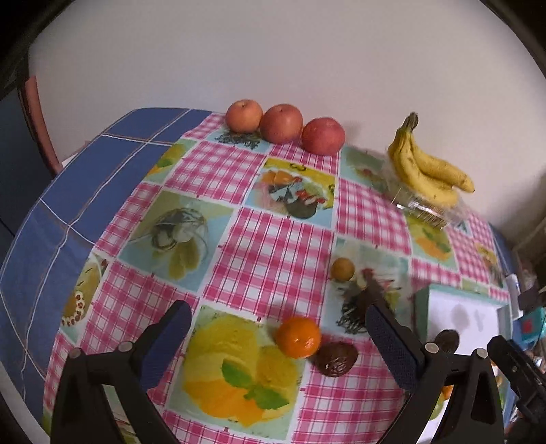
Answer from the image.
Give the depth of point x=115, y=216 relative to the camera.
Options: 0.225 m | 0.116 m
0.225 m
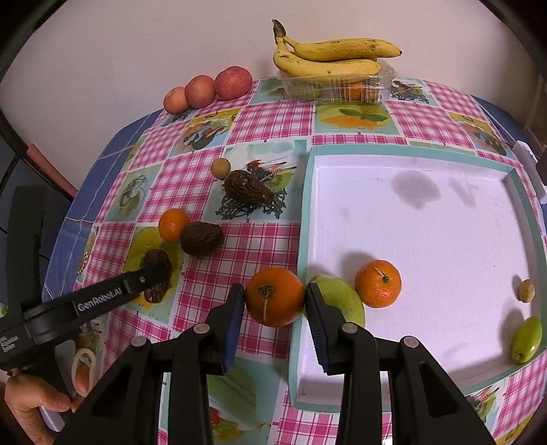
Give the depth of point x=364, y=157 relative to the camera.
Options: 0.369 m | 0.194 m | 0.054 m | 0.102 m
0.194 m
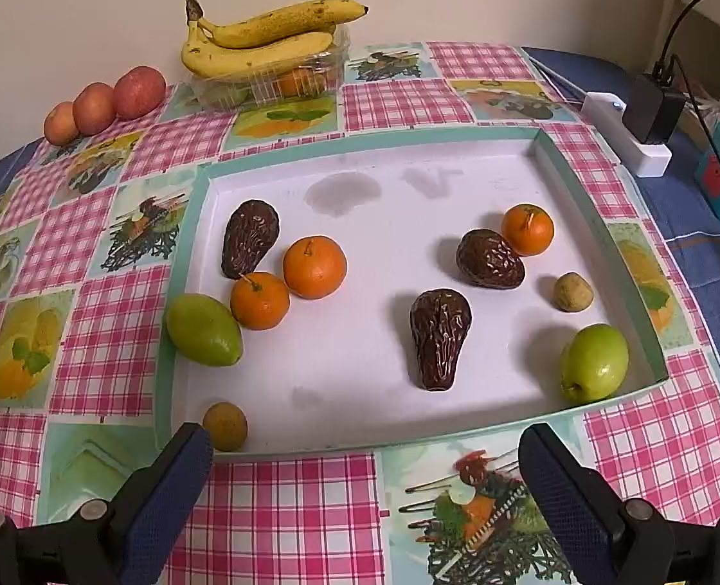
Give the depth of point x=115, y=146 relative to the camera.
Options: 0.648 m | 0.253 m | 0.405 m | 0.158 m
0.405 m
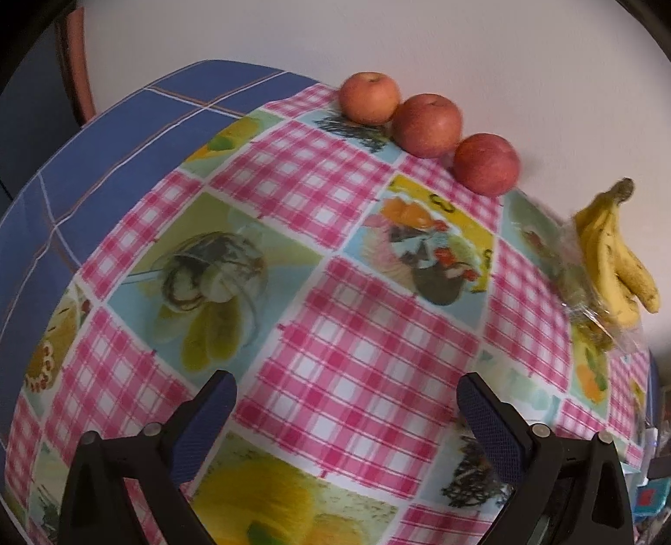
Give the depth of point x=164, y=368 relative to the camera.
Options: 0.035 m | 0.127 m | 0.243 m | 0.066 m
0.127 m
